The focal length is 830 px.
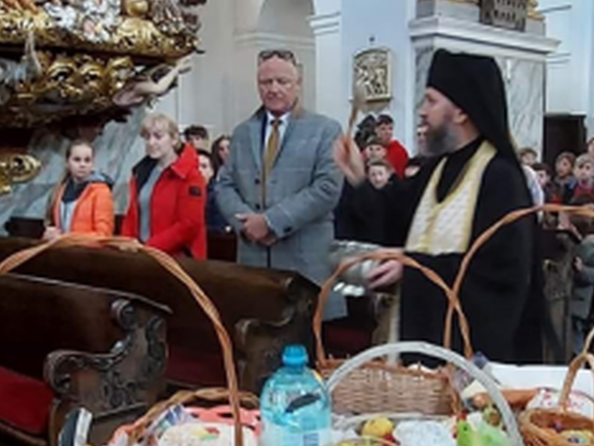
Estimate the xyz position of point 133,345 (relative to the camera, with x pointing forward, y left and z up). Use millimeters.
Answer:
(2522, 506, -379)

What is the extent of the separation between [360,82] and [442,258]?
609 cm

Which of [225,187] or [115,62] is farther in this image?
[115,62]

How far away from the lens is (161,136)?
165 inches

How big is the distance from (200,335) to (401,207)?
1069mm

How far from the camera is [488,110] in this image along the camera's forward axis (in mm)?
2722

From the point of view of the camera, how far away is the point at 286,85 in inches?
150

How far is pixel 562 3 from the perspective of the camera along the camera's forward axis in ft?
53.6

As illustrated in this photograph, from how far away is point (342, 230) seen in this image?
3.81 meters

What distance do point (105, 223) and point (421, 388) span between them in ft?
8.04

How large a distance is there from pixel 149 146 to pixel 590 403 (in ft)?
9.33

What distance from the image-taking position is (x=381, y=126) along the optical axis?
21.4 ft

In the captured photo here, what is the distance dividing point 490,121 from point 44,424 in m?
1.85

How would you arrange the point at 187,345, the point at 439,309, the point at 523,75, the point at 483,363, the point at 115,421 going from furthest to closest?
the point at 523,75 → the point at 187,345 → the point at 439,309 → the point at 115,421 → the point at 483,363

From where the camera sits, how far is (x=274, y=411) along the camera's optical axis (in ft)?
4.63

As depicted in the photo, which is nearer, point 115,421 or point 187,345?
point 115,421

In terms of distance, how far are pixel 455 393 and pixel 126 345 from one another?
1.11 meters

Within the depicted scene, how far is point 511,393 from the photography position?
1.95 m

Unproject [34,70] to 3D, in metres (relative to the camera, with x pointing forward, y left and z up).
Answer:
(5.17, 1.64, 0.94)

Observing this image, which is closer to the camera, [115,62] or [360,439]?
[360,439]

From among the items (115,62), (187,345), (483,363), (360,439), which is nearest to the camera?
(360,439)

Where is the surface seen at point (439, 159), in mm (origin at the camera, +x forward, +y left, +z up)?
(2909, -485, 213)

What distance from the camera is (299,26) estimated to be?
1572 centimetres
